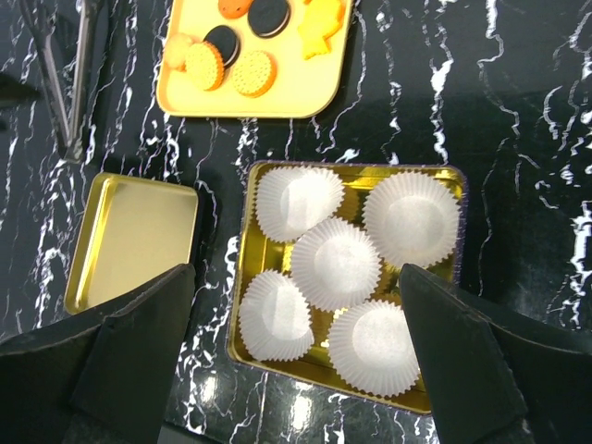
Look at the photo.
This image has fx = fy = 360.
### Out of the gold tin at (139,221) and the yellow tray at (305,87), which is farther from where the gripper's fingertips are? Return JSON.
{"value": "gold tin"}

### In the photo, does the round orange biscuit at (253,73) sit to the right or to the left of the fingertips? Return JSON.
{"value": "left"}

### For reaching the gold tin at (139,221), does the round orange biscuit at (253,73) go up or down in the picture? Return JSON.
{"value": "down"}

